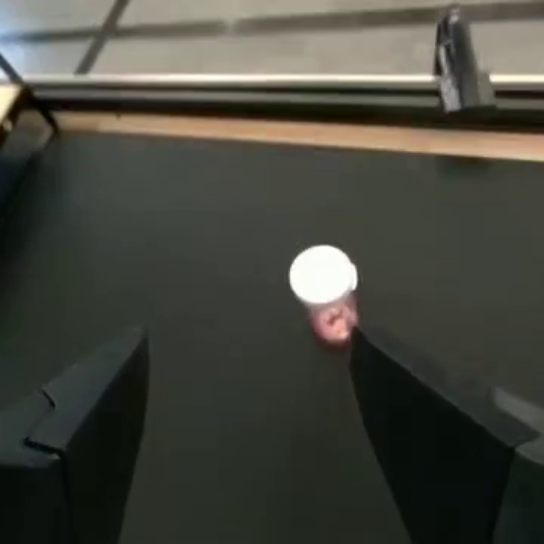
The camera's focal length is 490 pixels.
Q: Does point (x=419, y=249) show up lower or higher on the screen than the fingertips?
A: higher
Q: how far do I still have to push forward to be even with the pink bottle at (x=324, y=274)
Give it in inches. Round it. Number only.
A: 4
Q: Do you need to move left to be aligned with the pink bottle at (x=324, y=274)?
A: no
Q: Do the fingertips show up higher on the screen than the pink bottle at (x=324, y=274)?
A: no
